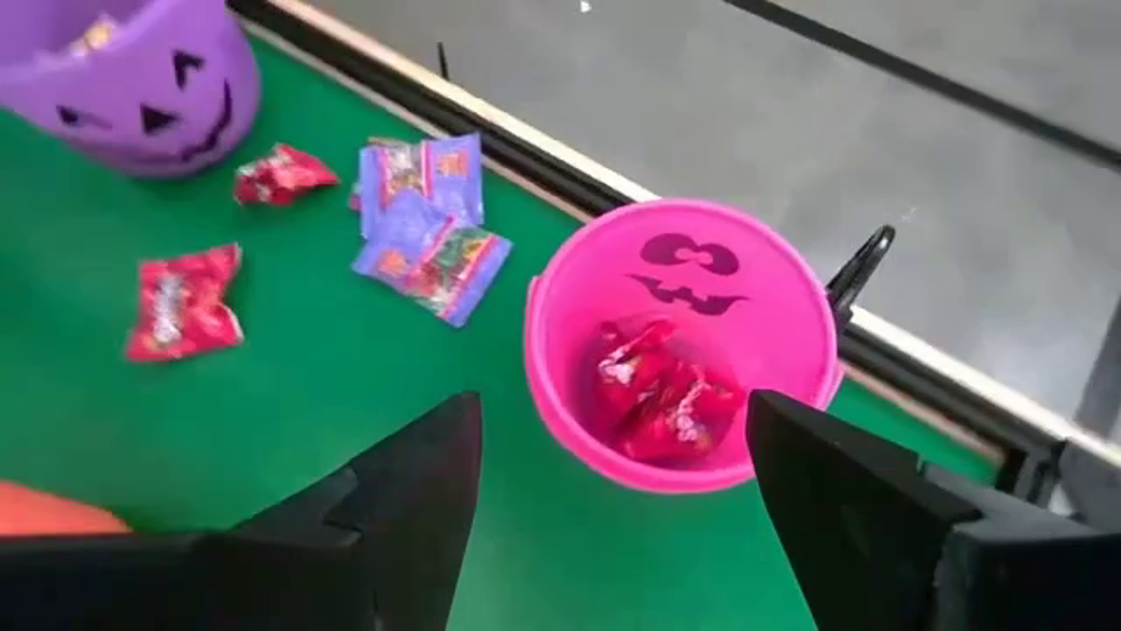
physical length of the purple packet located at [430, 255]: 0.096m
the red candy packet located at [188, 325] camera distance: 0.400m
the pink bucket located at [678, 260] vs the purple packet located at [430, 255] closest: the pink bucket
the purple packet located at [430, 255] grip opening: 0.067m
